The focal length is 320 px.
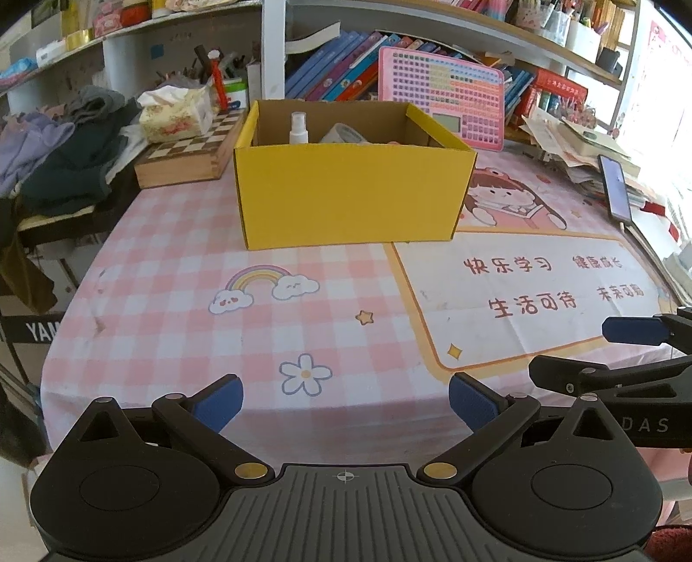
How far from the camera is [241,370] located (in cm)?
24.2

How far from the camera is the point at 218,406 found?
0.112m

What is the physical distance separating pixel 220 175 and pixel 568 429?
1.700 ft

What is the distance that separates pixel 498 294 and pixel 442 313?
0.078 meters

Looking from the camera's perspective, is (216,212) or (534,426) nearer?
(534,426)

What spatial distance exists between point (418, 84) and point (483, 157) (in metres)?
0.215

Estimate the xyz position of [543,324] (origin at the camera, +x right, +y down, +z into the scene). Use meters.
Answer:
(0.208, 0.027, 0.297)

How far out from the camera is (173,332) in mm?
259

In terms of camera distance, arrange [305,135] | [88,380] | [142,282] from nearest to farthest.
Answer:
[88,380] < [142,282] < [305,135]

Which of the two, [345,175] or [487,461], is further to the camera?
[345,175]

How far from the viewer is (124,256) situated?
0.323 m

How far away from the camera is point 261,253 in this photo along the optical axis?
338mm

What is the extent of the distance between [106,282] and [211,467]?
0.339m

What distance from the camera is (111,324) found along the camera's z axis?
10.08 inches

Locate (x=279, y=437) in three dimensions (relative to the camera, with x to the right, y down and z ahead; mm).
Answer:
(-53, 108, 232)

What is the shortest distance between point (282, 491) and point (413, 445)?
0.218m

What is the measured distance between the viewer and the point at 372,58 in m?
0.582

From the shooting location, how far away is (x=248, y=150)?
25.4cm

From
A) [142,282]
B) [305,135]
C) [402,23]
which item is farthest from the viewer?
[402,23]

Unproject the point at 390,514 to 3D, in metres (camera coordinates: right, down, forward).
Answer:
(0.008, 0.038, 0.048)

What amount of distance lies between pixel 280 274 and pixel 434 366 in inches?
6.73

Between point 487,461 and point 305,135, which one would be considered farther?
point 305,135

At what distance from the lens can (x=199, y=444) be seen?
0.068 metres
